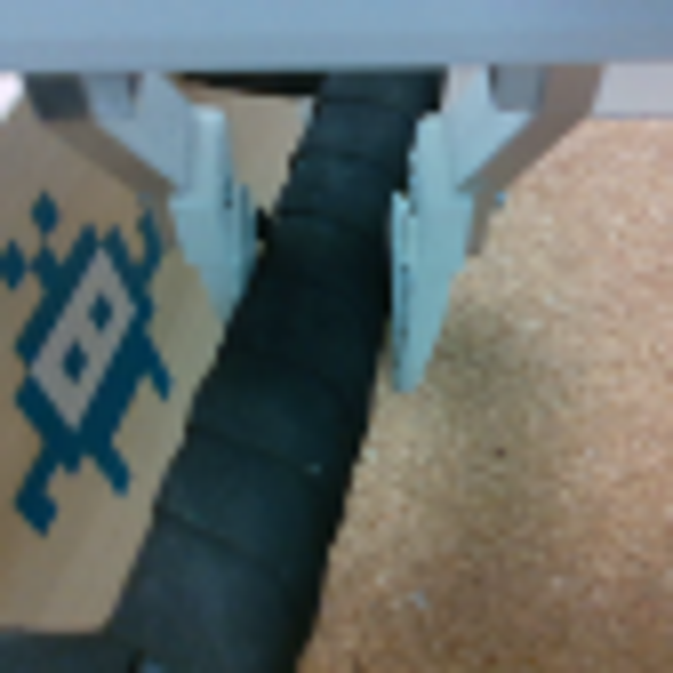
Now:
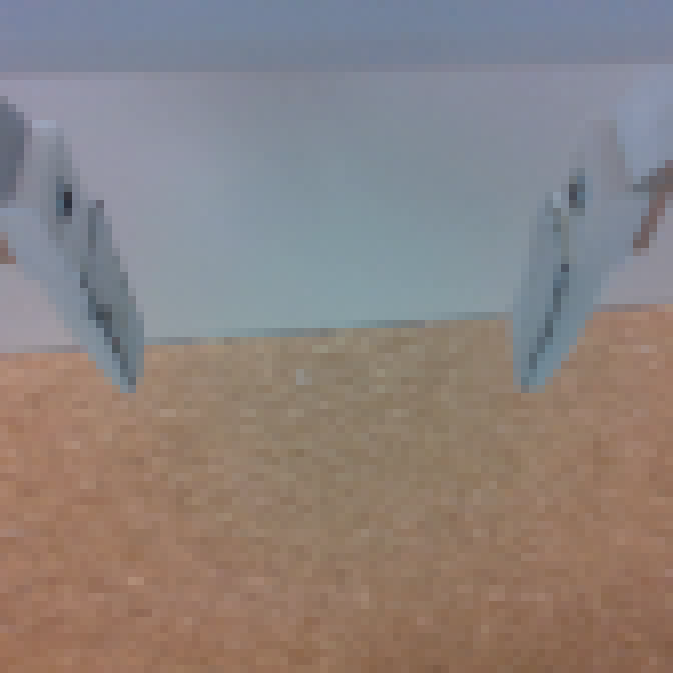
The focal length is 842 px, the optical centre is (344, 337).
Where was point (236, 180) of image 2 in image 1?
out of view
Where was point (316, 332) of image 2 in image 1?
out of view
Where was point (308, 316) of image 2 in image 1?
out of view
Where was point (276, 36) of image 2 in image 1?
out of view
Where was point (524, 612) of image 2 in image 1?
out of view
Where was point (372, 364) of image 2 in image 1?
out of view
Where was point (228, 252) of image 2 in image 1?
out of view
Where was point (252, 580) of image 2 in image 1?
out of view
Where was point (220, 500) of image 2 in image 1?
out of view
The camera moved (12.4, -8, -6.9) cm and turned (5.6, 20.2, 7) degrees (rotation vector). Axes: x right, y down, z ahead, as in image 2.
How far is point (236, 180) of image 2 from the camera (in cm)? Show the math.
Same point in image 1: out of view, so can't triangulate
Depth ≈ 45.6 cm
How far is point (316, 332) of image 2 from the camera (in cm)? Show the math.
Same point in image 1: out of view, so can't triangulate
Depth ≈ 52.6 cm
